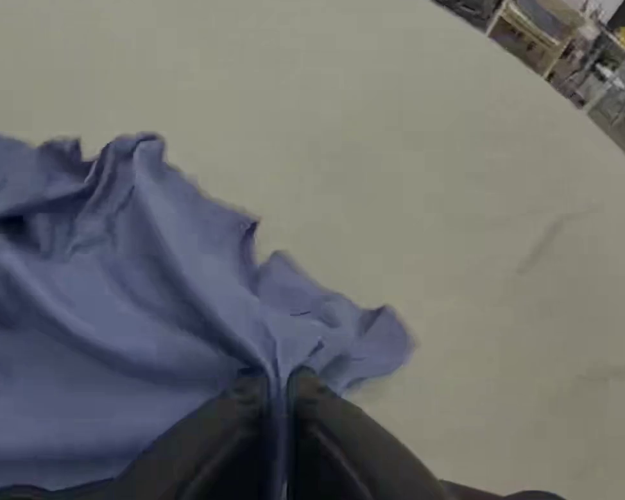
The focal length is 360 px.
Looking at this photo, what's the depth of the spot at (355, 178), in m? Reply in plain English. Measured from the camera, the spot at (355, 178) is 0.391 m away.
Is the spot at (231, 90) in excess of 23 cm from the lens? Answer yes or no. Yes
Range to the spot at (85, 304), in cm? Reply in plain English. The z-distance from the camera to the spot at (85, 304) is 16.9 cm.
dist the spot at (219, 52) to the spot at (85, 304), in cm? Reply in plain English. The Euclidean distance from the spot at (219, 52) to the spot at (85, 304) measures 39.6 cm.
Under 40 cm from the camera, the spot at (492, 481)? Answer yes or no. Yes
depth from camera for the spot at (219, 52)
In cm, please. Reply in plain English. The spot at (219, 52) has a depth from the camera of 43.1 cm.
